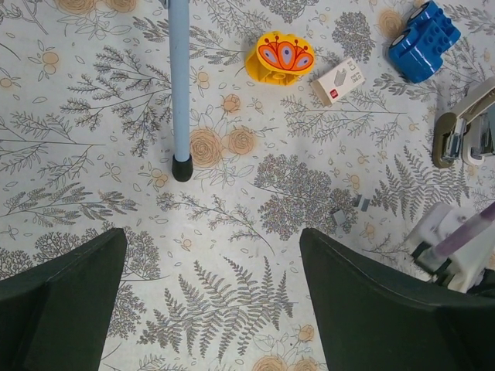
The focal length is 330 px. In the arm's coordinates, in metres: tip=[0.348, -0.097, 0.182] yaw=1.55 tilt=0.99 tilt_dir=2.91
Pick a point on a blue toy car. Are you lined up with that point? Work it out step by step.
Blue toy car: pixel (431, 34)
Spot straight below the gripper: (162, 223)
Gap right in the picture ≈ 0.294 m
Gap up in the picture ≈ 0.213 m
Picture right, in the arm's axes = (cos(yaw), sin(yaw)) = (cos(1.55), sin(1.55)) = (0.021, 1.000)
Picture up, in the arm's axes = (-sin(yaw), cos(yaw)) = (-1.000, 0.021)
Move = gap right × picture right + gap up × picture up = 0.294 × (0.021, 1.000) + 0.213 × (-1.000, 0.021) = (-0.207, 0.298) m
New position = tip + move = (0.348, -0.097) + (-0.207, 0.298) = (0.141, 0.201) m
Distance to move = √((-0.207)² + 0.298²) = 0.363 m
Lined up (within 0.02 m)? 0.363 ≥ 0.02, so no
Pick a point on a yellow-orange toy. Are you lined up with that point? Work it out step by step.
Yellow-orange toy: pixel (280, 58)
Spot straight below the gripper: (162, 223)
Gap right in the picture ≈ 0.107 m
Gap up in the picture ≈ 0.159 m
Picture right, in the arm's axes = (cos(yaw), sin(yaw)) = (cos(1.55), sin(1.55)) = (0.021, 1.000)
Picture up, in the arm's axes = (-sin(yaw), cos(yaw)) = (-1.000, 0.021)
Move = gap right × picture right + gap up × picture up = 0.107 × (0.021, 1.000) + 0.159 × (-1.000, 0.021) = (-0.157, 0.110) m
New position = tip + move = (0.348, -0.097) + (-0.157, 0.110) = (0.191, 0.013) m
Distance to move = √((-0.157)² + 0.110²) = 0.192 m
Lined up (within 0.02 m)? 0.192 ≥ 0.02, so no
